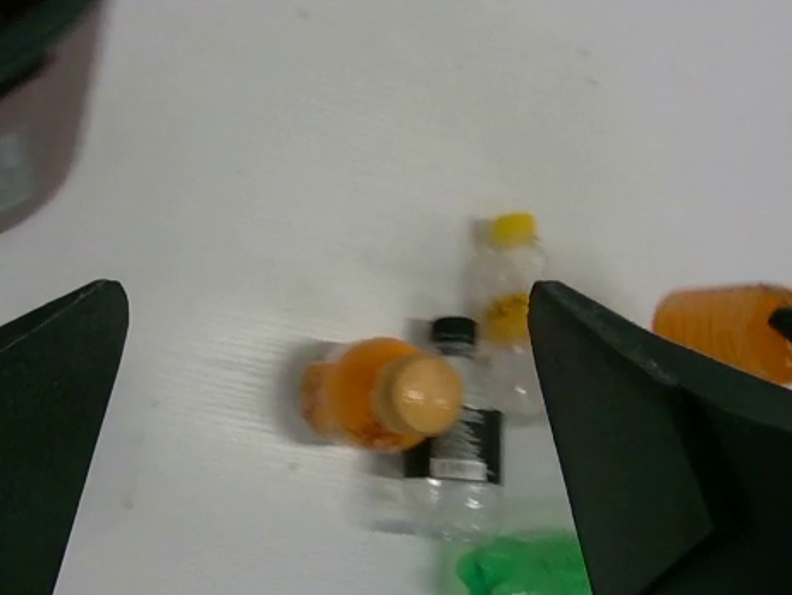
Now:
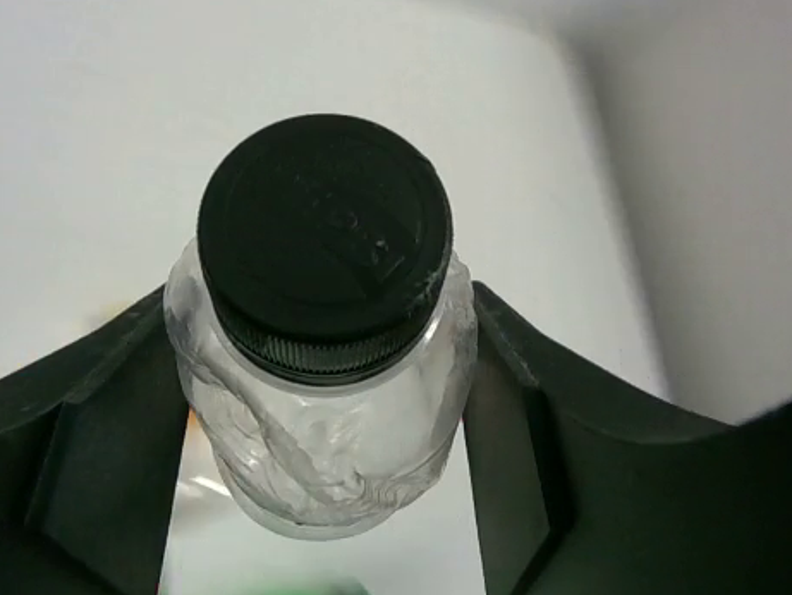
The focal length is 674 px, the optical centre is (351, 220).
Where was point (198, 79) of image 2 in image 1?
[586, 23]
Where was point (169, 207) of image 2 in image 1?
[544, 133]
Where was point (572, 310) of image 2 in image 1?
out of view
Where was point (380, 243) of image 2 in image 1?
moved
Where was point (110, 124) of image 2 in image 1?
[506, 44]
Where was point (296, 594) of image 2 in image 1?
hidden
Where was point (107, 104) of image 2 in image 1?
[506, 25]
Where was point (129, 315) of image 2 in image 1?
on the gripper
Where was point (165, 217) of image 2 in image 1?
[540, 142]
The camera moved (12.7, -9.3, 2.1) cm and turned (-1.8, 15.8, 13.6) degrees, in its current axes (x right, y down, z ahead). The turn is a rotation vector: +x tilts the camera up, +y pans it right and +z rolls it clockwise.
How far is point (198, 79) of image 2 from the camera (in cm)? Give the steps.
In image 1: (586, 23)
Lens distortion: small
Corrected for the turn = (586, 23) rotated by (1.8, -15.8, -13.6) degrees = (342, -17)
Disparity in x = 342 - 198 = 144 px
Pixels from centre = 342 - 351 = -9 px
Depth = (focal length * move right - pixels from centre * move ahead) / disparity = (674 * 12.7 - (-9) * 2.1) / 144 = (8559.8 - (-18.9)) / 144 = 8578.7 / 144 = 59.6 cm
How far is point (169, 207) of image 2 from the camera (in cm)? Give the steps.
In image 1: (544, 133)
Lens distortion: small
Corrected for the turn = (544, 133) rotated by (1.8, -15.8, -13.6) degrees = (328, 95)
Disparity in x = 328 - 169 = 159 px
Pixels from centre = 328 - 351 = -23 px
Depth = (focal length * move right - pixels from centre * move ahead) / disparity = (674 * 12.7 - (-23) * 2.1) / 159 = (8559.8 - (-48.3)) / 159 = 8608.1 / 159 = 54.1 cm
